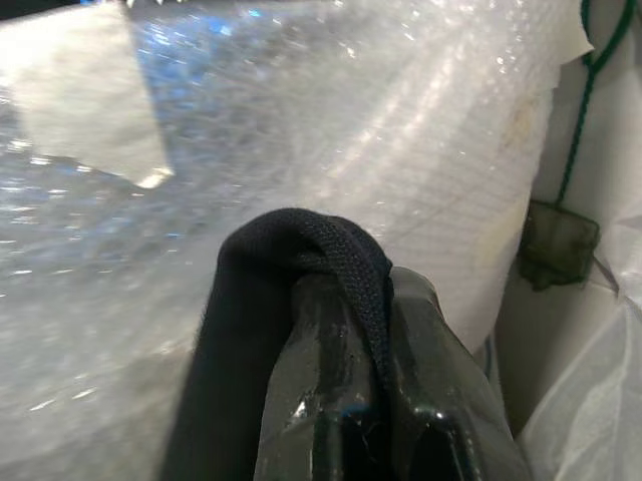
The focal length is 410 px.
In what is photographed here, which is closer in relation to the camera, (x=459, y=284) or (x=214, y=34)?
(x=214, y=34)

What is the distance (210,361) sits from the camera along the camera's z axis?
8.5 centimetres

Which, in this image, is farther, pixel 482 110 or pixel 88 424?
pixel 482 110

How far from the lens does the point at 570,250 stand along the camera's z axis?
16.64 inches

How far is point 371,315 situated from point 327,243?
0.017 m

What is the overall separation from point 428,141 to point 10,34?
167mm

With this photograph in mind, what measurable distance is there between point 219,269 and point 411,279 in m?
0.047

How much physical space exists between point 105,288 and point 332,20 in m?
0.131

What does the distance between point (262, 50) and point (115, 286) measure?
0.311 feet

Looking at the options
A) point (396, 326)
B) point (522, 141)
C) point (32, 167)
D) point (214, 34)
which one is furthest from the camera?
point (522, 141)

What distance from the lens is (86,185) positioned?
4.64 inches

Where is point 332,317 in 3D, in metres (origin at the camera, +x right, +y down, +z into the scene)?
(0.002, 0.013, 0.069)

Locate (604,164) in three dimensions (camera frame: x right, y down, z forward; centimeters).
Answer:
(26.5, -7.0, 37.5)

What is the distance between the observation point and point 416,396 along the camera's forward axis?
0.187ft

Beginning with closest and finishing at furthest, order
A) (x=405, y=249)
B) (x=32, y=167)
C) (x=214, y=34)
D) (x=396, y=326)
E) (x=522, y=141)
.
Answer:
1. (x=396, y=326)
2. (x=32, y=167)
3. (x=214, y=34)
4. (x=405, y=249)
5. (x=522, y=141)

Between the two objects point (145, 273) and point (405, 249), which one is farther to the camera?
point (405, 249)

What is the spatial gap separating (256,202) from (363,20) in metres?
0.090

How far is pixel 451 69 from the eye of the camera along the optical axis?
0.200m

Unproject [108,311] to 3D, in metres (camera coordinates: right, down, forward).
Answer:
(-0.070, 0.024, 0.132)

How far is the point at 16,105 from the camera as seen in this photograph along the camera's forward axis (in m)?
0.108

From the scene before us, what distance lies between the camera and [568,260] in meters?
0.428

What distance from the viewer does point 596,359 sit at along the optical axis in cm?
40.1

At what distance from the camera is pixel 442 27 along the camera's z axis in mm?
191
